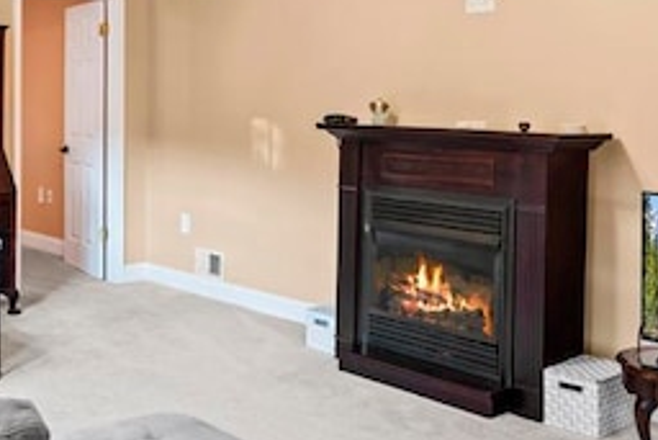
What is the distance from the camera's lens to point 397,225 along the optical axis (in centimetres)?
462

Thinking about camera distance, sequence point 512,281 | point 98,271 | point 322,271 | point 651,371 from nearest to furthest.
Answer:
point 651,371 < point 512,281 < point 322,271 < point 98,271

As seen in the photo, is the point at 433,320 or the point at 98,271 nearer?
the point at 433,320

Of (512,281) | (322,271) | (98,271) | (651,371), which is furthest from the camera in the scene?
(98,271)

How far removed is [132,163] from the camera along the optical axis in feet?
21.2

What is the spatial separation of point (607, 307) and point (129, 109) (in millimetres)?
3488

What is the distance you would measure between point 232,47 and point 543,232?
2604 mm

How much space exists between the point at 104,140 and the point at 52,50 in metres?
1.24

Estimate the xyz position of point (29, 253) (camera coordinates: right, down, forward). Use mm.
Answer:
(-2503, 299, 7271)

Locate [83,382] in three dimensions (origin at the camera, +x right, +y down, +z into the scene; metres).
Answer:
(-1.18, 0.78, 4.27)

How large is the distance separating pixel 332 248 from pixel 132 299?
4.77ft

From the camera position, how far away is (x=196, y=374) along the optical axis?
452 cm

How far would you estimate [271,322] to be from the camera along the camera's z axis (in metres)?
5.60

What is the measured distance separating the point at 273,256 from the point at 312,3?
1.61 m

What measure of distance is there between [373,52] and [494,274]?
149 cm

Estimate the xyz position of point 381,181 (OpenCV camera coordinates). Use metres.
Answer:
(0.25, -0.20, 4.65)

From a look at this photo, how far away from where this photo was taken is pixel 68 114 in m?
6.83

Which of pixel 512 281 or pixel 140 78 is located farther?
pixel 140 78

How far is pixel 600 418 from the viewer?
13.2 ft

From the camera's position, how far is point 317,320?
5.07 m

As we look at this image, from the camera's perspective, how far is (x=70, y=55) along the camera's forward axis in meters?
6.67

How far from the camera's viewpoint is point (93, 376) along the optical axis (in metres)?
4.36
